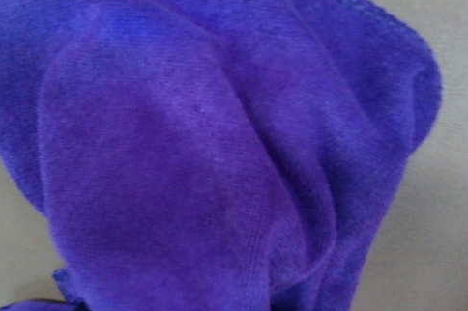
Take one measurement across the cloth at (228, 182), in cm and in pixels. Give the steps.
Actual size: about 13.6 cm
Opposite edges: (15, 182), (398, 182)
Apparent size = 398 - 15 = 383 px
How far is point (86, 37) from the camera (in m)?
0.114
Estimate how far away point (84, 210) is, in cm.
11.1
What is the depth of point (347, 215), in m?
0.129
